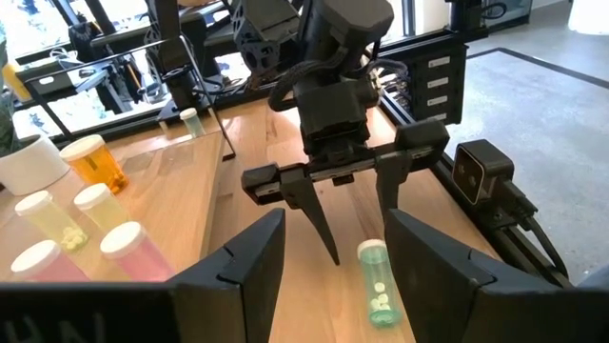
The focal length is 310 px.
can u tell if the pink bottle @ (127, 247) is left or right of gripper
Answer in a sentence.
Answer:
For the pink bottle @ (127, 247), it's left.
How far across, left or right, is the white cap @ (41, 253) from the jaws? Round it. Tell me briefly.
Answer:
From here, 8 in to the left.
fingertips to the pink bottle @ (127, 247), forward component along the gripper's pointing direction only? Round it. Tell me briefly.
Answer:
The pink bottle @ (127, 247): 3 in.
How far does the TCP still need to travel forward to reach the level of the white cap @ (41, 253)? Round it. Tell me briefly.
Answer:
About 3 in.
